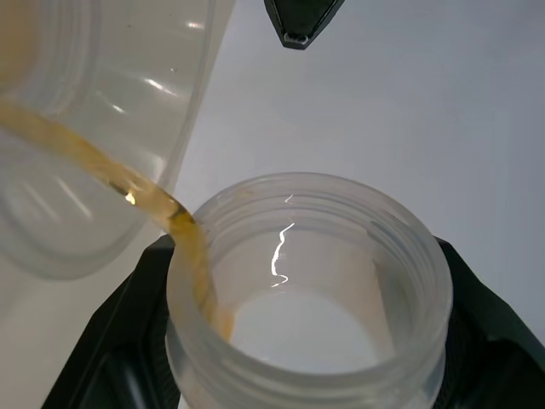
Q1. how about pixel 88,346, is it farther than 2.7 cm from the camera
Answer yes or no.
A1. Yes.

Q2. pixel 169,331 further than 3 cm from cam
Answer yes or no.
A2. Yes.

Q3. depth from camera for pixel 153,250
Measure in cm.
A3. 7.5 cm.

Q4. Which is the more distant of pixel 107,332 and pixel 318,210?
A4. Pixel 318,210.

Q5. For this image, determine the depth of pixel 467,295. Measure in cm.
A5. 6.8 cm.

